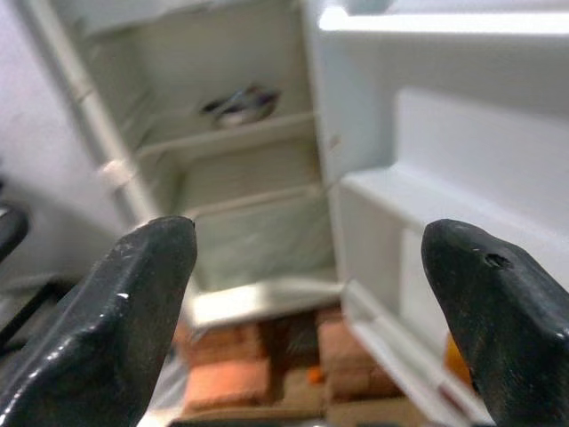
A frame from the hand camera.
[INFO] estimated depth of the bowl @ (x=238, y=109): 0.675 m.
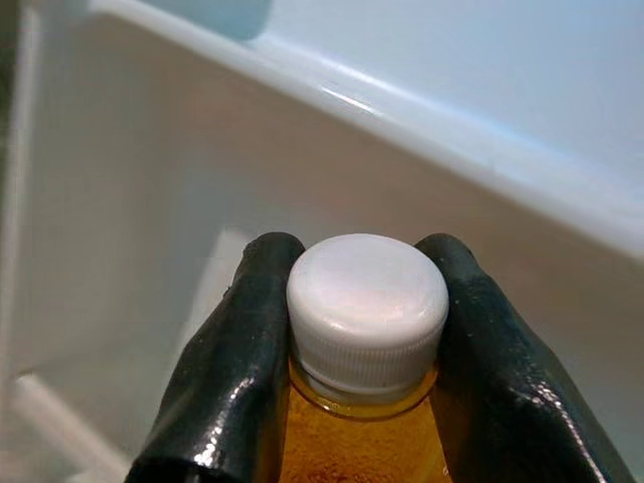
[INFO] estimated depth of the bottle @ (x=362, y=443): 0.073 m.
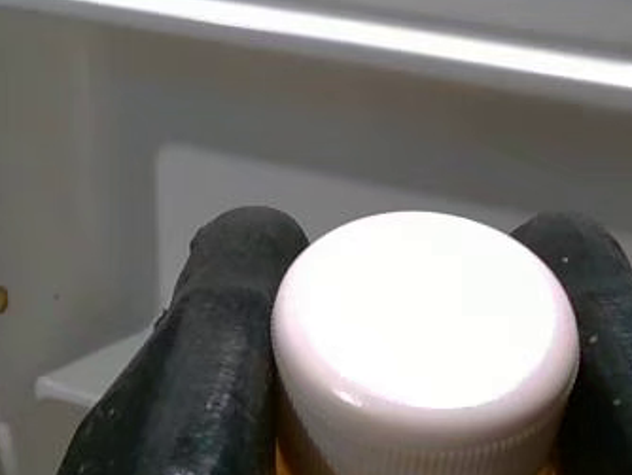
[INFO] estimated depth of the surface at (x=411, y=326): 0.066 m.
